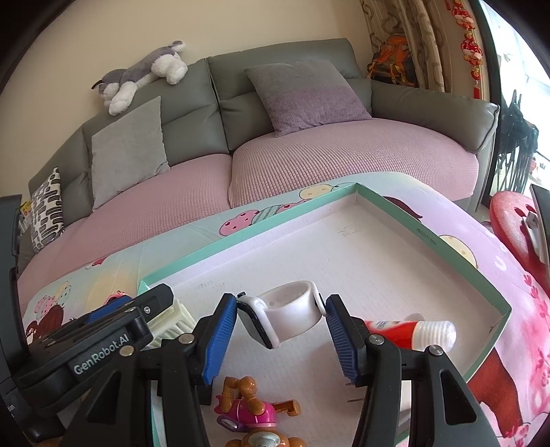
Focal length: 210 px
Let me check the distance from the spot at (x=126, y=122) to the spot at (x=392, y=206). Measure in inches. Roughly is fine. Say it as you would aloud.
forty inches
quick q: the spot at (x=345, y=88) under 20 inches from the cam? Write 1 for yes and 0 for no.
0
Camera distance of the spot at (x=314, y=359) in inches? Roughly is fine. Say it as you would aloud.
five inches
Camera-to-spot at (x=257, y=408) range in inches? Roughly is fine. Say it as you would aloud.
four inches
